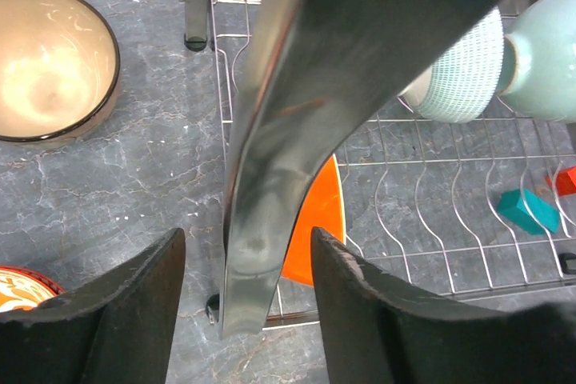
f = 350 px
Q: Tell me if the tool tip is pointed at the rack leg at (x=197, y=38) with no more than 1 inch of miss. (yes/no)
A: no
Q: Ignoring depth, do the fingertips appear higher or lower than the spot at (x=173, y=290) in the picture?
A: In the picture, the fingertips appear higher than the spot at (x=173, y=290).
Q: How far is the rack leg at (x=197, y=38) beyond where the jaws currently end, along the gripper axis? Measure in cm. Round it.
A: Estimated 25 centimeters.
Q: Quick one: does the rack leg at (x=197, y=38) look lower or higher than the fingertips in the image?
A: The rack leg at (x=197, y=38) is higher in the image.
